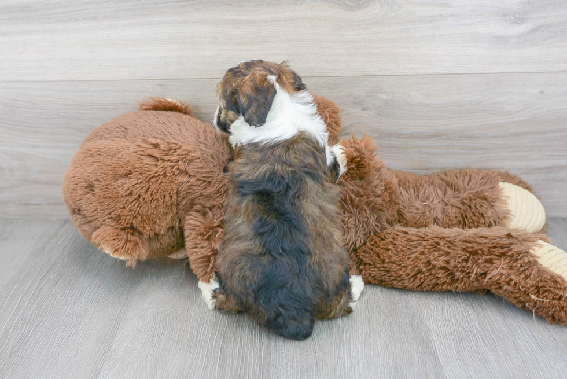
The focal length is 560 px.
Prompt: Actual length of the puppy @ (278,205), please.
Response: 11.0 in.

